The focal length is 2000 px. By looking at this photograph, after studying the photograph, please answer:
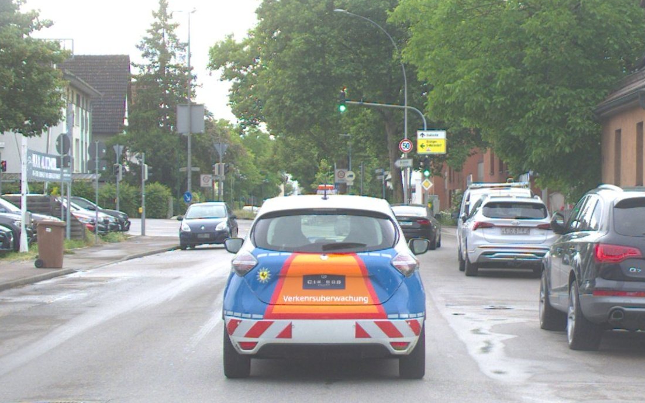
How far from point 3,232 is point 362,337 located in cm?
3854

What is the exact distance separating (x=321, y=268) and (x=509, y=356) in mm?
4782

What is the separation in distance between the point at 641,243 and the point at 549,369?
6.11 feet

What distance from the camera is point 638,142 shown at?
49400mm

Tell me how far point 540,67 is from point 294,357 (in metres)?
37.8

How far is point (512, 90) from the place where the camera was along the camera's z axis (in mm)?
51557

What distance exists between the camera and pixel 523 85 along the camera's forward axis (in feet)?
168

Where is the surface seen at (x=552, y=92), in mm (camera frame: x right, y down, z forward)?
(5899, -2772, 51276)

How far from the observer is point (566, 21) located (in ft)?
164

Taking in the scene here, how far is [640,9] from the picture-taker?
53941 millimetres

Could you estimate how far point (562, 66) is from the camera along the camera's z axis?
51.2 metres

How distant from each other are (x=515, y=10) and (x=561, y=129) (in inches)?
160

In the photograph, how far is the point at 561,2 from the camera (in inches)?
2001

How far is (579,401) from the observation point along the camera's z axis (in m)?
15.6

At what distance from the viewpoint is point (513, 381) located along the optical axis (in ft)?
57.2

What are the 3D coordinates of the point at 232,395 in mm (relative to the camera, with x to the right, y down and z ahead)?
(-715, 1528, 15946)

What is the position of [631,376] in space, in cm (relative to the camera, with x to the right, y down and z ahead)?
(284, 160, 1829)

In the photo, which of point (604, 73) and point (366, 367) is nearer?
point (366, 367)

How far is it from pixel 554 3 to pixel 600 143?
371 centimetres

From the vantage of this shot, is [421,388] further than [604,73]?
No
